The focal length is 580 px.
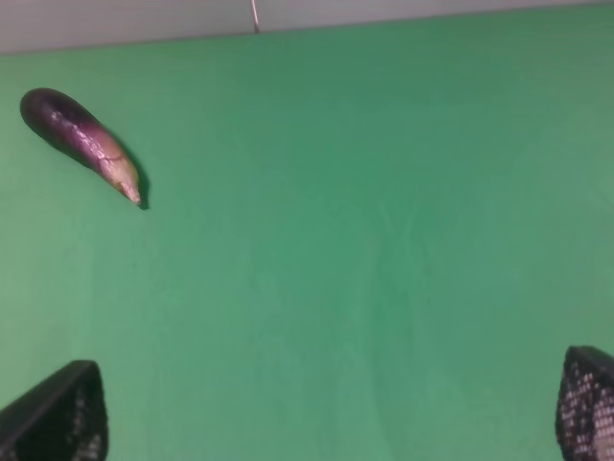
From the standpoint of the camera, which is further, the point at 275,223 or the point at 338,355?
the point at 275,223

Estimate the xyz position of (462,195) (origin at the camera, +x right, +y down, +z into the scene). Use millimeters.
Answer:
(129, -31, 471)

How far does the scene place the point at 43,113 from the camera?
50.2cm

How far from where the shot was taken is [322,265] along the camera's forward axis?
43.7 cm

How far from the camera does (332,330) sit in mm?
402

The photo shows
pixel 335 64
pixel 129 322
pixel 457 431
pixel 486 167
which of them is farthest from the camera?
pixel 335 64

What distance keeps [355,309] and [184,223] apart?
0.16 m

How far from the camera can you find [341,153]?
511 millimetres

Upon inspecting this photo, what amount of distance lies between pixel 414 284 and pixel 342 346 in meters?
0.07

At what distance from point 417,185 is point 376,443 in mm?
216

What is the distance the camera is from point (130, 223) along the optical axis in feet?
1.57

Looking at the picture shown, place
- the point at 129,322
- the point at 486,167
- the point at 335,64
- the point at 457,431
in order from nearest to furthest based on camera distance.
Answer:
1. the point at 457,431
2. the point at 129,322
3. the point at 486,167
4. the point at 335,64

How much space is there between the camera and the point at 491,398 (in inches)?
14.41

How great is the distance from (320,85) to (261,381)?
0.31 meters

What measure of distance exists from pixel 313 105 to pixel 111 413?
1.068 ft

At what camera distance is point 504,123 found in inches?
20.47

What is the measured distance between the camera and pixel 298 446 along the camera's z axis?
1.165ft

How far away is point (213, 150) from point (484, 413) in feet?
1.03

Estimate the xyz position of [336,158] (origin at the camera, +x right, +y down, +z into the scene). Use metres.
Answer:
(0.028, -0.066, 0.507)

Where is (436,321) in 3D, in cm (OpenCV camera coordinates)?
(9.1, 6.0, 40.1)

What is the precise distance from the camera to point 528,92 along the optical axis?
543mm

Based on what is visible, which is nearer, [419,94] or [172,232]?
[172,232]

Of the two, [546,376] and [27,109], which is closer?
[546,376]
